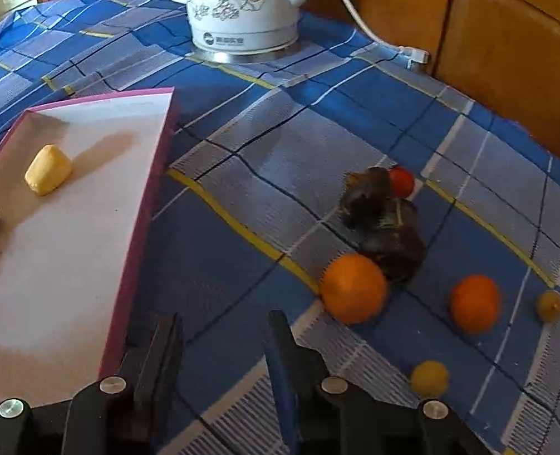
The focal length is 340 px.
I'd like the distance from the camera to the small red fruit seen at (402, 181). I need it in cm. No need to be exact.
Maybe 27 cm.

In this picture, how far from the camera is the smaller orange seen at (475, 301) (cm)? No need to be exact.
19 cm or so.

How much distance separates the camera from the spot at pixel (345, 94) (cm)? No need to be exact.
It's 36 cm away.

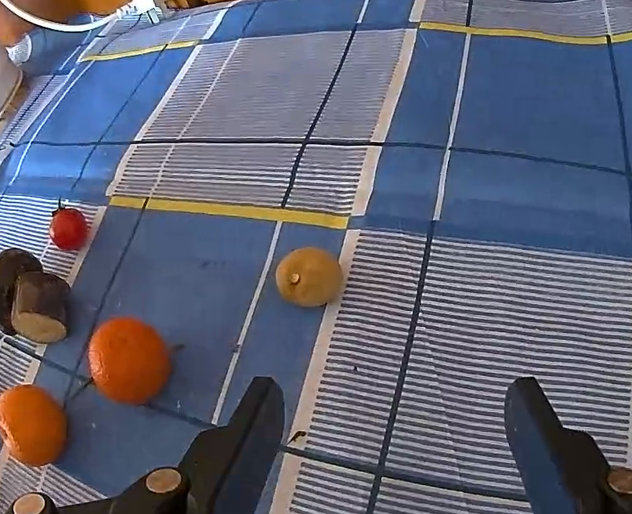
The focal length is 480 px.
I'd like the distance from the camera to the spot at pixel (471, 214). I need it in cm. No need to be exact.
Maybe 21 cm.

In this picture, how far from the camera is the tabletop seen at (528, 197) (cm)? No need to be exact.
21 cm or so.

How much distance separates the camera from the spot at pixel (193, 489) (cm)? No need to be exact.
It's 8 cm away.

